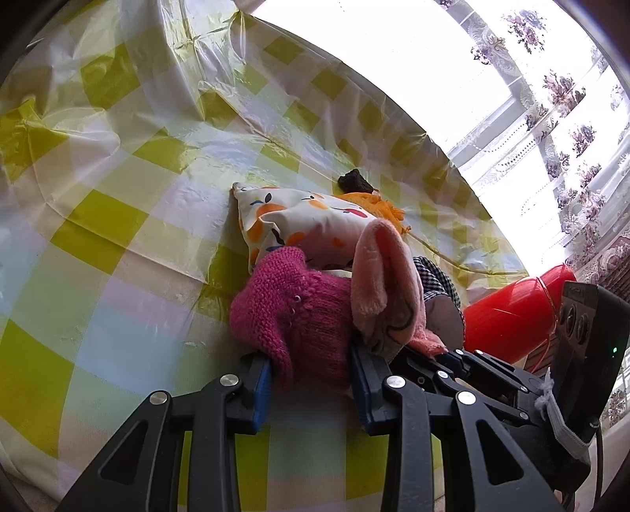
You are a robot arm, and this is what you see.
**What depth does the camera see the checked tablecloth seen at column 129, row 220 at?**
129mm

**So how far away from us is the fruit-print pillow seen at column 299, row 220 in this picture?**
138mm

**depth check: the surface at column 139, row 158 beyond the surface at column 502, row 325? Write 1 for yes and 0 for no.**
0

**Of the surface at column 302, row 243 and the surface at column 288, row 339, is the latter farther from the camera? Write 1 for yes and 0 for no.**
0

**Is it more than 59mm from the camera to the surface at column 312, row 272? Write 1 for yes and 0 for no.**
1

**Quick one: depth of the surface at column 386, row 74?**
423mm

